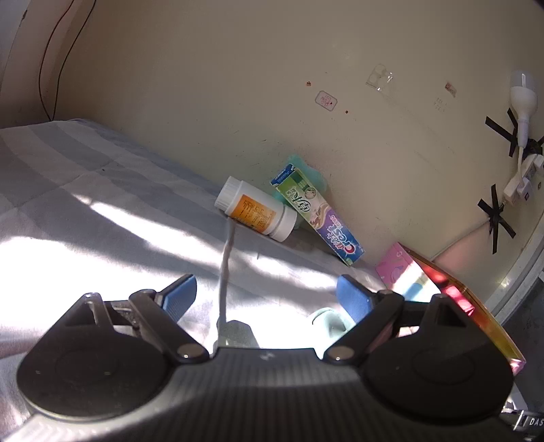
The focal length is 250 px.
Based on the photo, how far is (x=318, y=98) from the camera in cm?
36.5

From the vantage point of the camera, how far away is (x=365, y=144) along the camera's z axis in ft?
1.284

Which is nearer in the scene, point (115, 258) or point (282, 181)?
point (115, 258)

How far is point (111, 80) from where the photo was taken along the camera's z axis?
0.351 meters

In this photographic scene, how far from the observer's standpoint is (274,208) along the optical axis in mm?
322

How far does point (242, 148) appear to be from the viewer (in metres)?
0.405

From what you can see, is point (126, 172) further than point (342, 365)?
Yes

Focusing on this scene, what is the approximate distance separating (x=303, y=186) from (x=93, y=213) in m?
0.246

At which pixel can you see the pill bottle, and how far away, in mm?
(255,214), 315 mm

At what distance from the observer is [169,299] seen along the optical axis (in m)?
0.097

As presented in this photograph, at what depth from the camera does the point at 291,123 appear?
0.385 meters

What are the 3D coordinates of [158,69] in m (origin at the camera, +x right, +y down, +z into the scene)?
(-0.185, -0.261, 0.349)

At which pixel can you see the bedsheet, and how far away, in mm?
[85,204], 197 mm

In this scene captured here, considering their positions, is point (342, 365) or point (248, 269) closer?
point (342, 365)

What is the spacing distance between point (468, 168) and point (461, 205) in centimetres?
8.3

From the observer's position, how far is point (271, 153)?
15.99 inches

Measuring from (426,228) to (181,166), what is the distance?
490mm

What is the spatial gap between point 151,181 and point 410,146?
1.393 ft

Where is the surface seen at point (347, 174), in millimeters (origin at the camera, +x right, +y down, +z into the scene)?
(139, -79, 414)
